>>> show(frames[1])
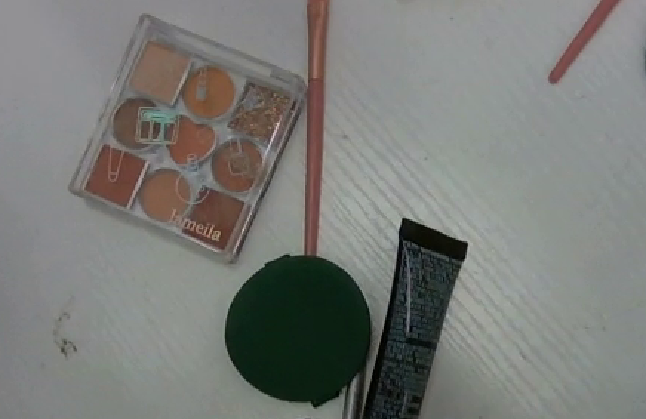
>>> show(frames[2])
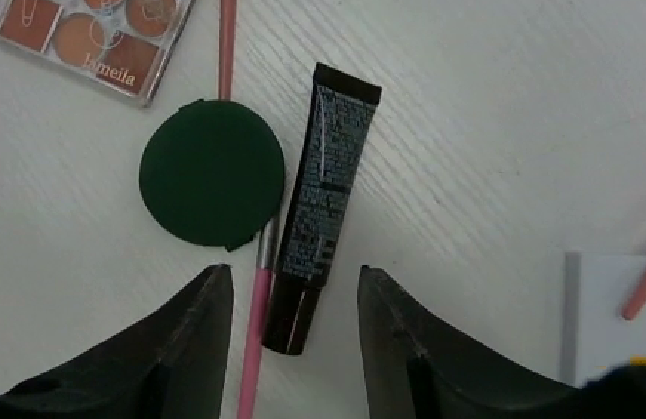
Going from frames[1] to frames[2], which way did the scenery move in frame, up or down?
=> up
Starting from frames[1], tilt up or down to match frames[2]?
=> down
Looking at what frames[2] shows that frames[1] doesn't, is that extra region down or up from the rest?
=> down
